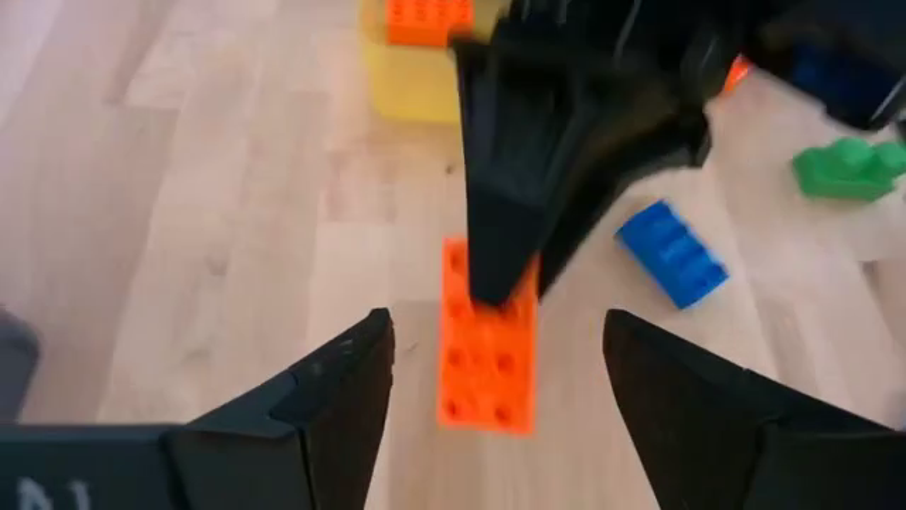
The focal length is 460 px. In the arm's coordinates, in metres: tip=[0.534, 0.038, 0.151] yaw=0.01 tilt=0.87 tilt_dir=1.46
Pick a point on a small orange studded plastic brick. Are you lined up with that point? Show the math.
Small orange studded plastic brick: pixel (486, 401)
Going straight down, the gripper lands at: (482, 365)
Offset right in the picture ≈ 0.001 m
Offset up in the picture ≈ -0.008 m
Picture right, in the arm's axes = (cos(yaw), sin(yaw)) = (cos(0.01), sin(0.01)) = (1.000, 0.010)
Picture up, in the arm's axes = (-sin(yaw), cos(yaw)) = (-0.010, 1.000)
Move = offset right * picture right + offset up * picture up = 0.001 * (1.000, 0.010) + (-0.008) * (-0.010, 1.000) = (0.001, -0.008) m
Goal = tip + move = (0.534, 0.038) + (0.001, -0.008) = (0.535, 0.030) m
Length of the move = sqrt(0.001^2 + (-0.008)^2) = 0.008 m
Lined up (within 0.02 m)? 0.008 < 0.02, so yes
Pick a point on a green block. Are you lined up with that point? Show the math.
Green block: pixel (851, 170)
Going straight down, the gripper lands at: (482, 365)
Offset right in the picture ≈ 0.287 m
Offset up in the picture ≈ 0.176 m
Picture right, in the arm's axes = (cos(yaw), sin(yaw)) = (cos(0.01), sin(0.01)) = (1.000, 0.010)
Picture up, in the arm's axes = (-sin(yaw), cos(yaw)) = (-0.010, 1.000)
Move = offset right * picture right + offset up * picture up = 0.287 * (1.000, 0.010) + 0.176 * (-0.010, 1.000) = (0.285, 0.179) m
Goal = tip + move = (0.534, 0.038) + (0.285, 0.179) = (0.819, 0.217) m
Length of the move = sqrt(0.285^2 + 0.179^2) = 0.337 m
Lined up (within 0.02 m)? 0.337 >= 0.02, so no
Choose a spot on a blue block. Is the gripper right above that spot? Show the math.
Blue block: pixel (656, 234)
Going straight down, the gripper lands at: (482, 365)
Offset right in the picture ≈ 0.130 m
Offset up in the picture ≈ 0.116 m
Picture right, in the arm's axes = (cos(yaw), sin(yaw)) = (cos(0.01), sin(0.01)) = (1.000, 0.010)
Picture up, in the arm's axes = (-sin(yaw), cos(yaw)) = (-0.010, 1.000)
Move = offset right * picture right + offset up * picture up = 0.130 * (1.000, 0.010) + 0.116 * (-0.010, 1.000) = (0.129, 0.117) m
Goal = tip + move = (0.534, 0.038) + (0.129, 0.117) = (0.663, 0.155) m
Length of the move = sqrt(0.129^2 + 0.117^2) = 0.174 m
Lined up (within 0.02 m)? 0.174 >= 0.02, so no
